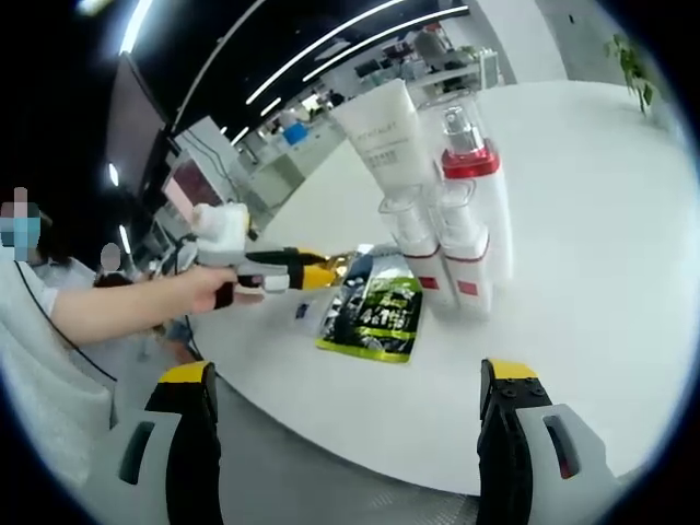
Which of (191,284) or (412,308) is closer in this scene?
(412,308)

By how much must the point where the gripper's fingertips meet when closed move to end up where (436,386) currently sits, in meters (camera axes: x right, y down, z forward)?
(0.061, 0.044, 0.030)

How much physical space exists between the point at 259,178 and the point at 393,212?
3801 mm

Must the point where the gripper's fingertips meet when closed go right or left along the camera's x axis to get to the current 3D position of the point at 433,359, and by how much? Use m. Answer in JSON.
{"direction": "right", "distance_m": 0.063}

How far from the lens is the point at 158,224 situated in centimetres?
113.2

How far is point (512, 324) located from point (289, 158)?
3558 mm

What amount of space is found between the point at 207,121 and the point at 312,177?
439.9 cm

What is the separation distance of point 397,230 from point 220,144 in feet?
15.576

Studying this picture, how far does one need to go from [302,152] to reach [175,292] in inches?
116.55

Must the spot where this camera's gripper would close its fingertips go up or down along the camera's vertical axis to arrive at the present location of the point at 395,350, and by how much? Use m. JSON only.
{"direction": "down", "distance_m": 0.026}

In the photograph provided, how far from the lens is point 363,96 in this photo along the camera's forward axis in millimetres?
119

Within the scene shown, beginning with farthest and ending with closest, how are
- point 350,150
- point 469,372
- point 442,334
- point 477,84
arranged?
point 477,84 > point 350,150 > point 442,334 > point 469,372

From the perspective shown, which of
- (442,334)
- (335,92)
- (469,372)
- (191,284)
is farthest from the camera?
(335,92)

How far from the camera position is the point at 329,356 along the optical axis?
0.789ft

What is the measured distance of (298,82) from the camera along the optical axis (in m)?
3.500

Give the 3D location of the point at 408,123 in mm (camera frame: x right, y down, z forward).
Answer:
(37, -85, 118)

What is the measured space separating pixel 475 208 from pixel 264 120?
5157mm

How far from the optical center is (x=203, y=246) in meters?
0.242

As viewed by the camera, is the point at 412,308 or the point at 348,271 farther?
the point at 348,271

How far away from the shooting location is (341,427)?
17.3cm

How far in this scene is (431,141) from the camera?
12.3cm

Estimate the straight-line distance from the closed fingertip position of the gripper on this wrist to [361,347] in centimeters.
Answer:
10.2

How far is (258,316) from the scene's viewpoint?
37.8 cm

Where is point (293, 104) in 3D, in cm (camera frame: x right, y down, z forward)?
(-107.1, -320.7, 379.4)

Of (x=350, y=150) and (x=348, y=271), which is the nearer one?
(x=348, y=271)

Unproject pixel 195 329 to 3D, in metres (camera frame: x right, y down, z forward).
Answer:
(-0.414, 0.182, 0.518)

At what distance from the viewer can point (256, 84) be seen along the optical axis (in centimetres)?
345.4
